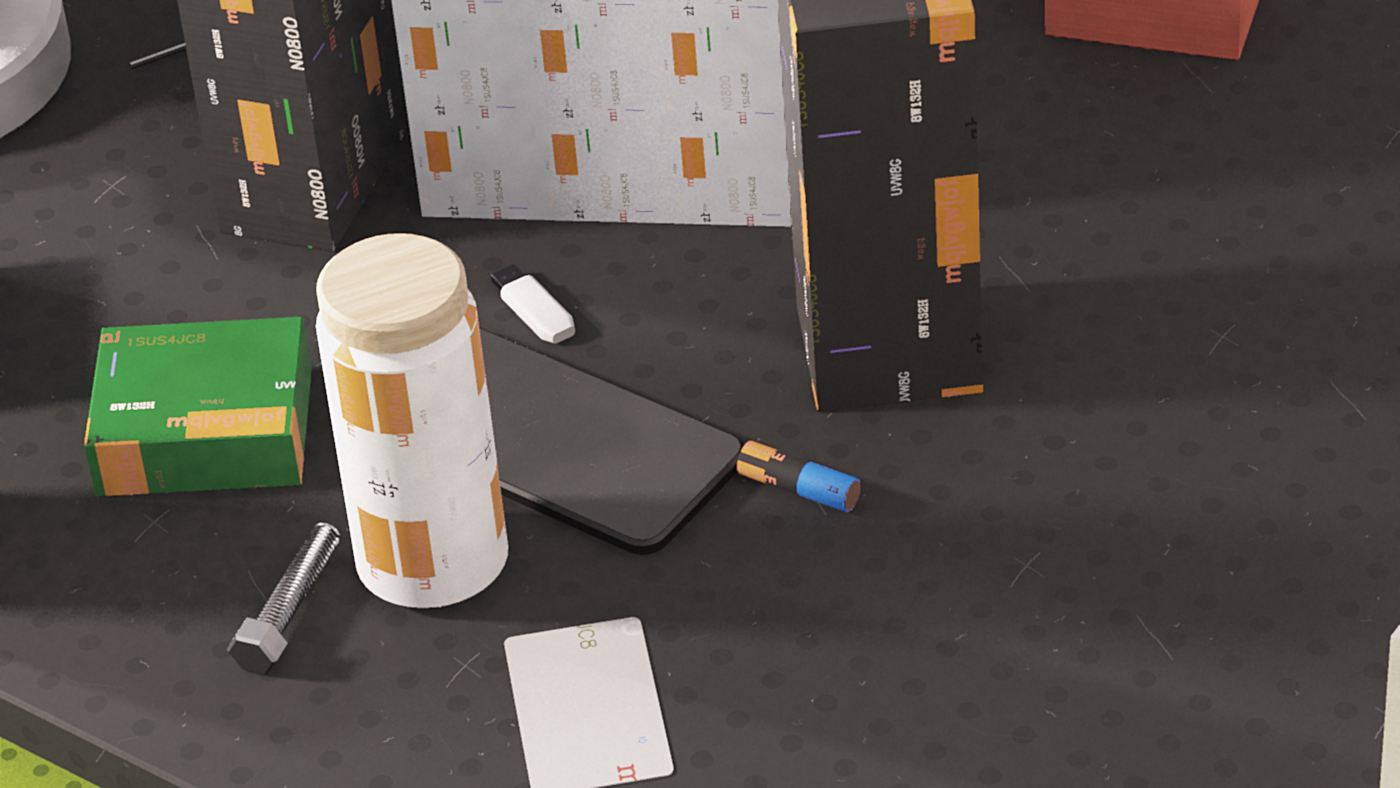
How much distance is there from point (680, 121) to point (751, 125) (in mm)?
31

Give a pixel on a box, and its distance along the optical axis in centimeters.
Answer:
[884, 196], 160.2 centimeters

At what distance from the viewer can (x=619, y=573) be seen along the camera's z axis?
1611 mm

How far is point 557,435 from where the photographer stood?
5.453 feet

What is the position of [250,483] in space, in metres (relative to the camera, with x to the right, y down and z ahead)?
(-0.184, 0.037, 1.660)

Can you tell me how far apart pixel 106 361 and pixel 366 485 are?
178 millimetres

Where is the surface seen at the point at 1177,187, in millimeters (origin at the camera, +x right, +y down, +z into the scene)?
(209, -90, 1769)

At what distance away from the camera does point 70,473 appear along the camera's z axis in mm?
1676

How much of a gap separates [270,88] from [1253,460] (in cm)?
44.3

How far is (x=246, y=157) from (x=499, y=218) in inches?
4.53

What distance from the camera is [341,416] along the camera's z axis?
1543 mm

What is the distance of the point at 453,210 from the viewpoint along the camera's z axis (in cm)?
178.2

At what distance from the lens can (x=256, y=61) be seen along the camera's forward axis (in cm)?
171.1

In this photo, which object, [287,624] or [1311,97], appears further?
[1311,97]

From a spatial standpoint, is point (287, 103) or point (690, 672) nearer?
point (690, 672)

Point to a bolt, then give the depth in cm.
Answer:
(283, 604), 159.1 cm

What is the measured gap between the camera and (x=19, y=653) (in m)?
1.599

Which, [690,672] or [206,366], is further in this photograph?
[206,366]

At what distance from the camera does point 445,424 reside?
153.7 centimetres
